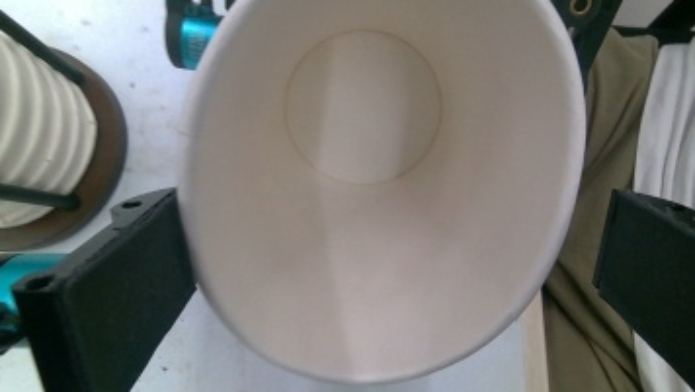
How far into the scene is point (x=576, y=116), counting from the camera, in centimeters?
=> 9
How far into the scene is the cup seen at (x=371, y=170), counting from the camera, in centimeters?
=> 16
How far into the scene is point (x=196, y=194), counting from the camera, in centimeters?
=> 8
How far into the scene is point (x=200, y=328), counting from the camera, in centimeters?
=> 21
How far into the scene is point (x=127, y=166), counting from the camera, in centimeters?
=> 22
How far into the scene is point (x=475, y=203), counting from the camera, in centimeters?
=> 12
